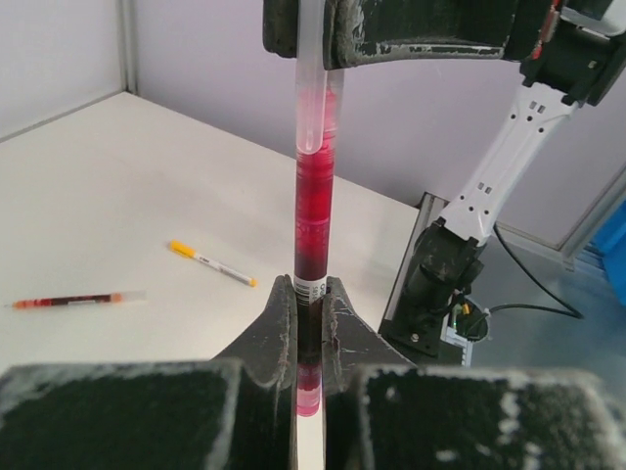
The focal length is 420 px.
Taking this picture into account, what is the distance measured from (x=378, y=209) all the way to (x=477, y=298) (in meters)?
0.248

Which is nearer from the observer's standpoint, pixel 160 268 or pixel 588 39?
pixel 588 39

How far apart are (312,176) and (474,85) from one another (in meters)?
0.730

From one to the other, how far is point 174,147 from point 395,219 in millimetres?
451

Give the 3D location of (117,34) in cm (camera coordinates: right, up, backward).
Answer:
(-42.3, 43.4, -91.0)

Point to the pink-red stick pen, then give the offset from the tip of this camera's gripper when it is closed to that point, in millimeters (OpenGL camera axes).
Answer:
[313, 225], offset (0, 21, 34)

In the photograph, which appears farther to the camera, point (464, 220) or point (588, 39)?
point (464, 220)

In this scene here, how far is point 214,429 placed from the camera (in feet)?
0.102

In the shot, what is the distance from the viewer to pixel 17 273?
0.529 m

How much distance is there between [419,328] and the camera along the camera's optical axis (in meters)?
0.592

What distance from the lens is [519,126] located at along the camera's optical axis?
467 millimetres

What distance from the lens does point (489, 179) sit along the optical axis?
19.51 inches

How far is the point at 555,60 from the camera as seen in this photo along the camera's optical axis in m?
0.434

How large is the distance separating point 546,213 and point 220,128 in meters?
0.720

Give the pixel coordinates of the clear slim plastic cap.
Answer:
(311, 97)

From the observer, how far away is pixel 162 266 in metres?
0.588

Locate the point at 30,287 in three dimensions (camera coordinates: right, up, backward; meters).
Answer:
(-0.349, -0.065, -0.519)

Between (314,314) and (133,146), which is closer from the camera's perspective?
(314,314)

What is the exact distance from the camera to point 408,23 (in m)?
0.101
